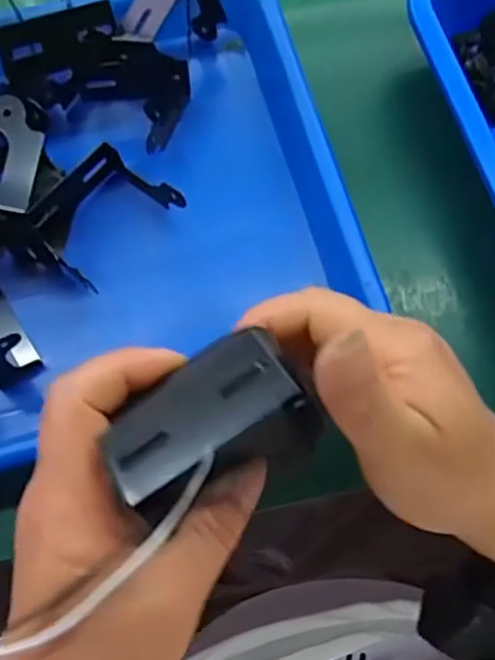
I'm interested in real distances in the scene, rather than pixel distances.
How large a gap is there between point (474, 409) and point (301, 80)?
223 millimetres

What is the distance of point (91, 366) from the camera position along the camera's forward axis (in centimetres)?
20.4

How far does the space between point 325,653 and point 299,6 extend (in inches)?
15.11

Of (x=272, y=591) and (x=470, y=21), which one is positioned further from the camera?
(x=272, y=591)

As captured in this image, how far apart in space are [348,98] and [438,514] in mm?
294

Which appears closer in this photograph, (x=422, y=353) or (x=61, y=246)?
(x=422, y=353)

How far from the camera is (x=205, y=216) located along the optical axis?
14.53 inches

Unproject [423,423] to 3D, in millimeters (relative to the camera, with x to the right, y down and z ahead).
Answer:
(57, 31, 209)

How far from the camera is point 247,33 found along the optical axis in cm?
40.0

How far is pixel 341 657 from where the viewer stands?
0.978 feet

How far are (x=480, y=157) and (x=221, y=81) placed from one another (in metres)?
0.16

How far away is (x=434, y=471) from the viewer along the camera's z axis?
8.37 inches

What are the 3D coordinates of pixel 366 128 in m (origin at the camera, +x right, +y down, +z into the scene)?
(0.075, -0.124, 0.428)

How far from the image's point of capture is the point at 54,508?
0.19 m

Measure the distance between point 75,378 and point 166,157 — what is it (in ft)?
0.69

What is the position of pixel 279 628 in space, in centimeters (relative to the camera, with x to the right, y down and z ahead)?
(2.1, 19.7, 41.2)

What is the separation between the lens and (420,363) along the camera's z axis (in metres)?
0.22

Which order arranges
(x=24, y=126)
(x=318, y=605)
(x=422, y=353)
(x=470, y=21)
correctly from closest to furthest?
(x=422, y=353) < (x=24, y=126) < (x=470, y=21) < (x=318, y=605)

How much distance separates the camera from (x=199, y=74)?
1.332ft

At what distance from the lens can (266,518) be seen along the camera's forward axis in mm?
492

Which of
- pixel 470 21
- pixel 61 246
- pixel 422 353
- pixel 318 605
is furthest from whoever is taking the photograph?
pixel 318 605

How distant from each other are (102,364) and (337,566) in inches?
13.58
